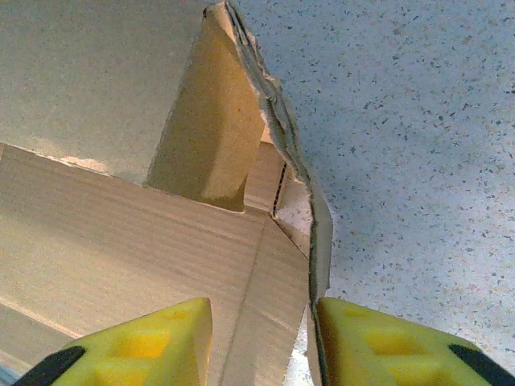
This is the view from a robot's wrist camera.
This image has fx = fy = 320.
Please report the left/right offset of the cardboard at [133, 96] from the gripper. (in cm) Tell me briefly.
Should be 3.4 cm to the left.
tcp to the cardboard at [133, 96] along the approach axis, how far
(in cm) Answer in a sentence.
It's 1.7 cm.
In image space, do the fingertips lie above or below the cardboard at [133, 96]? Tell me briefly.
The fingertips appear below the cardboard at [133, 96] in the photo.
